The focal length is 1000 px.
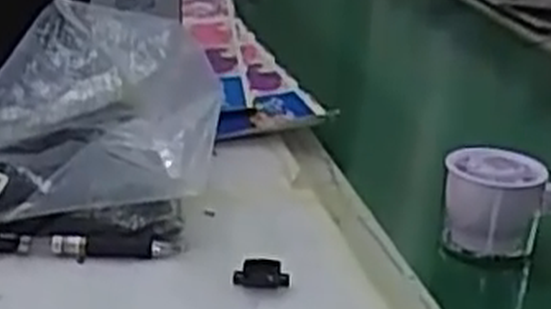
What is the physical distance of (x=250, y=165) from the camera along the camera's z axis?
68.9cm

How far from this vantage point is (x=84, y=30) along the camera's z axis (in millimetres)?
593

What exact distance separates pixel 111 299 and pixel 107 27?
0.554 feet

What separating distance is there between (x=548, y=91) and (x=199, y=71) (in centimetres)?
52.9

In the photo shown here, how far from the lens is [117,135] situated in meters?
0.583

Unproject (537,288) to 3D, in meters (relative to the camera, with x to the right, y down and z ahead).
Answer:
(0.164, 0.084, 0.639)

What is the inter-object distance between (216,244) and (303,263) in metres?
0.054

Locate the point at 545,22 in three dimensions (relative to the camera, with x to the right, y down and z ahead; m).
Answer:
(0.286, -0.141, 1.091)

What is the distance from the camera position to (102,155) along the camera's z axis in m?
0.581

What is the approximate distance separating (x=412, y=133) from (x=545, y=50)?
0.577 ft

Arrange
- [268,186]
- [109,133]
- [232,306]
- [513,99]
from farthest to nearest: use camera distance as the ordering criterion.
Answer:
[513,99]
[268,186]
[109,133]
[232,306]

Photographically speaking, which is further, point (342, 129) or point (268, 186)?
point (342, 129)

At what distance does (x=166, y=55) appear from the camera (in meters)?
0.599

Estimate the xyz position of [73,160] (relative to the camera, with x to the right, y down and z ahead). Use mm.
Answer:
(-119, 3, 578)

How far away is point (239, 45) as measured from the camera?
96.9cm

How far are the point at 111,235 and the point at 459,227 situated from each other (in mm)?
210

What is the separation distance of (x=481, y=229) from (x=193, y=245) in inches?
6.79

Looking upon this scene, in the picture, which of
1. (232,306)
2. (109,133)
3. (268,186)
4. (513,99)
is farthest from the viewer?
(513,99)

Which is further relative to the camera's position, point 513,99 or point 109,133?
point 513,99

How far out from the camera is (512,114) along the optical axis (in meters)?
1.114

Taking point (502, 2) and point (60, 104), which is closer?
point (60, 104)

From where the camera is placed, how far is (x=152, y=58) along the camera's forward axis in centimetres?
59.8

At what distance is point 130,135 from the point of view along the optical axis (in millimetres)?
587
